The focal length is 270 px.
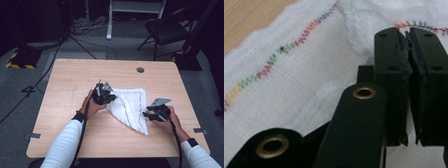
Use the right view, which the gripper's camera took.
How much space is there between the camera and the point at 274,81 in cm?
17.4

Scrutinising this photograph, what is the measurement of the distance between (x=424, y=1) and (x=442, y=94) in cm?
11.3

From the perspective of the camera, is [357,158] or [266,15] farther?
[266,15]

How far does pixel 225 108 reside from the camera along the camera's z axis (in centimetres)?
17.1

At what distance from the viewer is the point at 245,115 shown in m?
0.17

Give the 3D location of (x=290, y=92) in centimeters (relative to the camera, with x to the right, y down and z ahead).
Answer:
(-2.6, 0.5, 16.9)

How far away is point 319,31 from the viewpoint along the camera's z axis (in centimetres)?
18.4

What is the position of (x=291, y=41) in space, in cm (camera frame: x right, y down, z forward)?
(-2.8, -2.8, 18.4)

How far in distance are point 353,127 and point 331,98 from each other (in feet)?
0.31

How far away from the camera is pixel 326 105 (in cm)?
15.9

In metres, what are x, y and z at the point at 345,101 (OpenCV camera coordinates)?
(0.003, 0.005, 0.075)

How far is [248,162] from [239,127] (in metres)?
0.11

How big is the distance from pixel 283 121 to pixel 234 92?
3.6 centimetres

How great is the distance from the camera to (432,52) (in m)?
0.09

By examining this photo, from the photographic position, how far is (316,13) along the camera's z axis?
191 millimetres

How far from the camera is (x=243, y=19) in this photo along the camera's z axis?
197 millimetres

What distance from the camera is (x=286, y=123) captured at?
0.16m

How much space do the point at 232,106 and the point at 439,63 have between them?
0.420 ft
